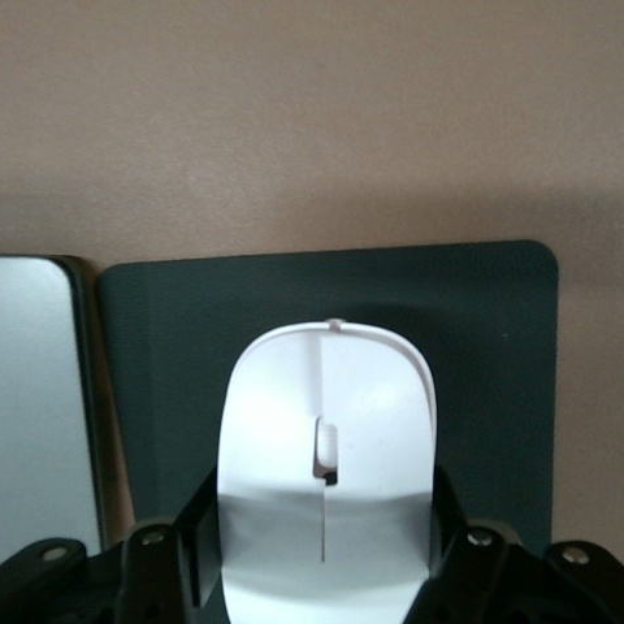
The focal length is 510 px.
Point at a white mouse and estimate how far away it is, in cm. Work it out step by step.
Pixel: (328, 428)
Endpoints: (217, 471), (432, 471)
Span in the image = 432 - 217 = 215 px
Physical span ~ 5.7 cm
Distance from the camera = focal length * physical span / span in the image = 510 * 5.7 / 215 = 13.5 cm
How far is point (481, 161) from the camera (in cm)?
16.7
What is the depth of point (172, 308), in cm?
17.8
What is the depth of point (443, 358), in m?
0.179
